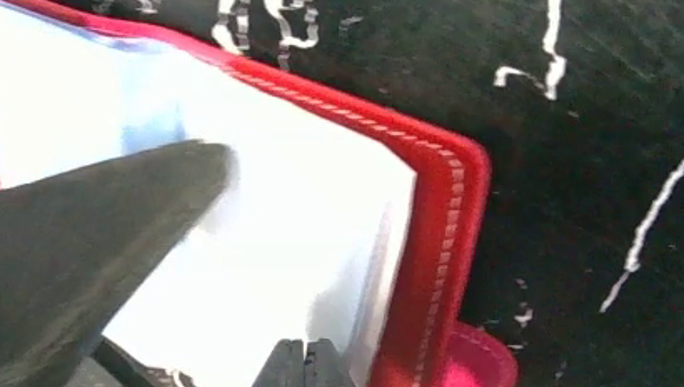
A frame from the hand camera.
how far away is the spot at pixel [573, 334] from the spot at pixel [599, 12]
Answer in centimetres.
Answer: 6
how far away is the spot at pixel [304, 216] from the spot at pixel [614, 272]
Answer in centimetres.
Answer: 6
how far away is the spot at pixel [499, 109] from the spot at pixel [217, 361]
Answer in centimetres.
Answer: 12
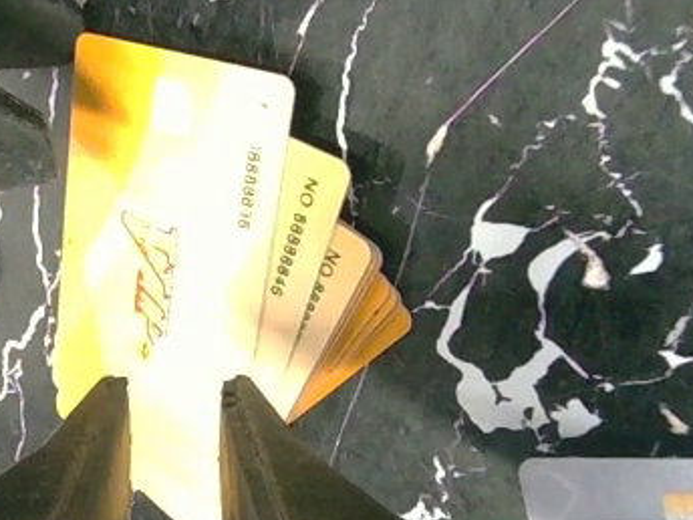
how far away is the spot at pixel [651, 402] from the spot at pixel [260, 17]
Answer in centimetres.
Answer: 10
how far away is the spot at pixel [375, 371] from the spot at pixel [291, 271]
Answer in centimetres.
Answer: 3
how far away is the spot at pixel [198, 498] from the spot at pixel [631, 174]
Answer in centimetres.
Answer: 11
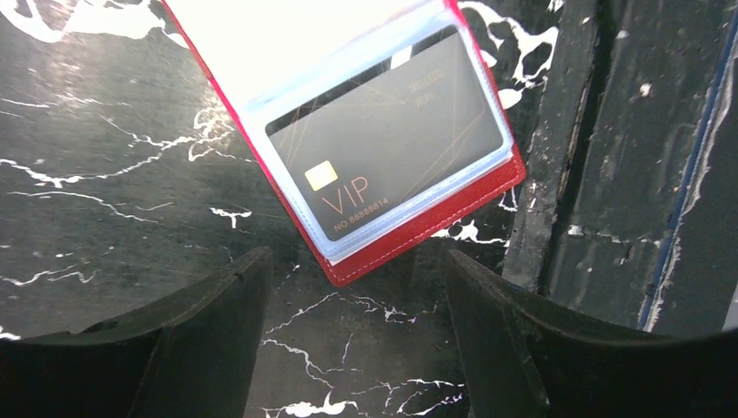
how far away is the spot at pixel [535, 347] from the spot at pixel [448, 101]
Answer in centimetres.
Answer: 11
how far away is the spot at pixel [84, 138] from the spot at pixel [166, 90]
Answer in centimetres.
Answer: 4
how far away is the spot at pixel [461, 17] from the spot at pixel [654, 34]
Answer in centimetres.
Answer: 11
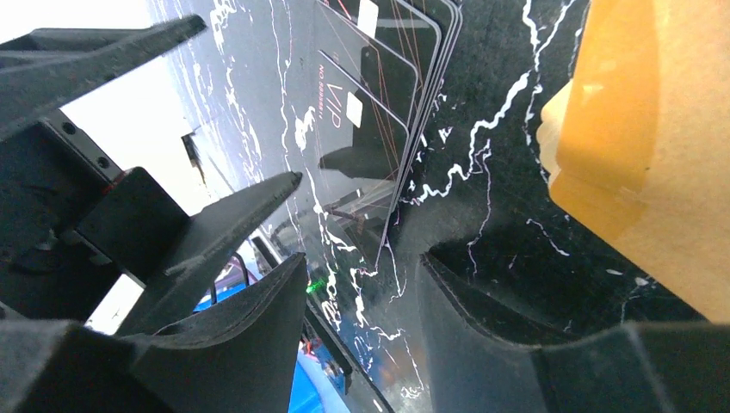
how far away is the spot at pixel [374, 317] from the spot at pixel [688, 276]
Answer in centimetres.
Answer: 18
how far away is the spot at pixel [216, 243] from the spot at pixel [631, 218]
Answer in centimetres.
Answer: 16
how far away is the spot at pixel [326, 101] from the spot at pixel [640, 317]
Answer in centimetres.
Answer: 13
